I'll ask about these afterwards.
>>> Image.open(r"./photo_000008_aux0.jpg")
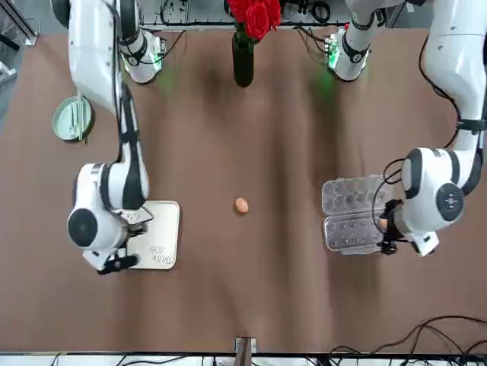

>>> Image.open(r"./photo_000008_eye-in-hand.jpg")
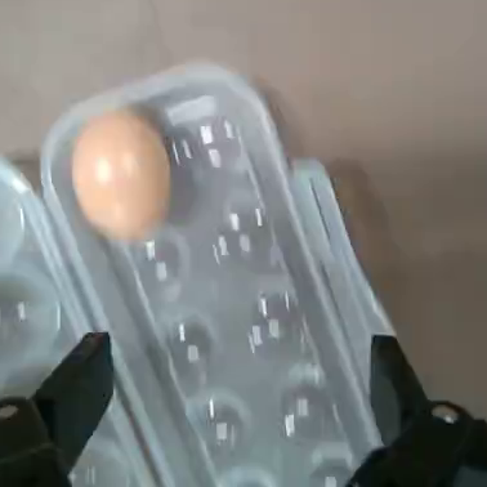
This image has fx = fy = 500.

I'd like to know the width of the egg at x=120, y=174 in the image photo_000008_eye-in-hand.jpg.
4 cm
